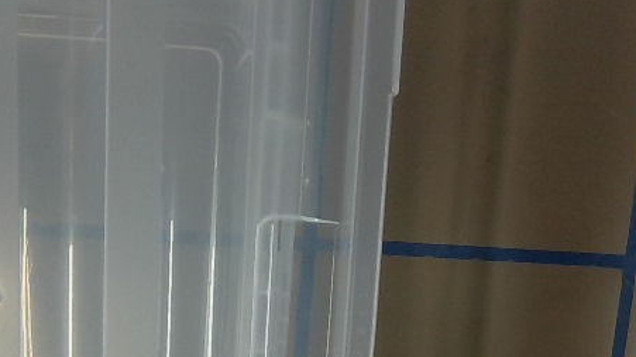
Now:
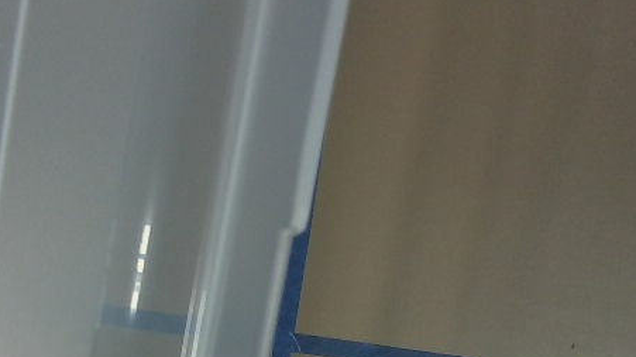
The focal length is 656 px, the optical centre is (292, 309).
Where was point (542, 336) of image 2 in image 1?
out of view
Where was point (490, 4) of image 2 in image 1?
out of view
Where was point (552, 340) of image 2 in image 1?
out of view
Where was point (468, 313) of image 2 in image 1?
out of view
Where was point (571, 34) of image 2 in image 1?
out of view
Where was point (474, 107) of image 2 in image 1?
out of view
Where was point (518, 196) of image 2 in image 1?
out of view
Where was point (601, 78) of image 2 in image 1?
out of view
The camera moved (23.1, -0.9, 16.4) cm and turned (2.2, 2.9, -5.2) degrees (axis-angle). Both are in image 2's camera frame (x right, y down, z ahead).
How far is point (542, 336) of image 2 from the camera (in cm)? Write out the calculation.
In image 1: out of view, so can't triangulate
Depth by eye ≈ 34.1 cm
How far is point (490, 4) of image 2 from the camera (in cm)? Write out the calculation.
In image 1: out of view, so can't triangulate
Depth by eye ≈ 31.7 cm
